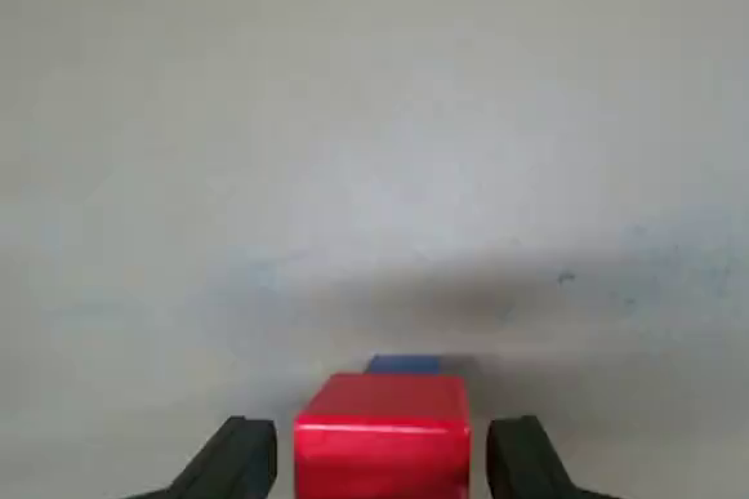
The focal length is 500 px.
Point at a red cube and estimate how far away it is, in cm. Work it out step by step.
Position in the image: (382, 440)
Edge pixels: (295, 474), (468, 474)
Apparent size = 468 - 295 = 173 px
Physical size ≈ 4.5 cm
Depth = focal length · physical size / apparent size = 500 · 4.5 / 173 = 13.0 cm
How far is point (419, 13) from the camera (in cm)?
23.6
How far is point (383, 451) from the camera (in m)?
0.128
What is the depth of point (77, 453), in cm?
25.6
